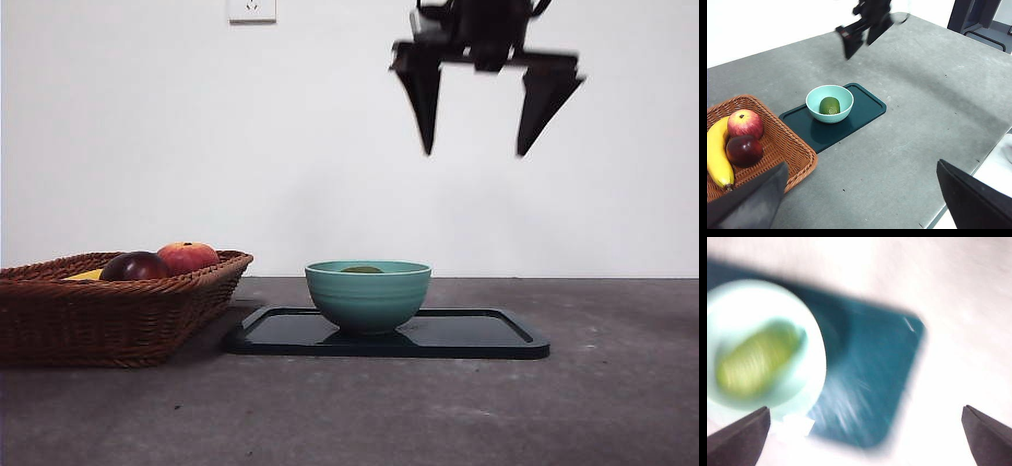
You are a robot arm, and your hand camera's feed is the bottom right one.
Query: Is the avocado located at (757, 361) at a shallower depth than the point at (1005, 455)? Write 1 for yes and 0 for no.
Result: 0
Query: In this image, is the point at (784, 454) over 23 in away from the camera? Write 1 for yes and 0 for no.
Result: 0
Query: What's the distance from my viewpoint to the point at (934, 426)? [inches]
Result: 11.2 in
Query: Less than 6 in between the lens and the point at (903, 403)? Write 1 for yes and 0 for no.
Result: 0
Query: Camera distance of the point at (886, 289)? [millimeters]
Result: 273 mm
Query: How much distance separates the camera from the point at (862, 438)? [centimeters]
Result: 28.2 cm
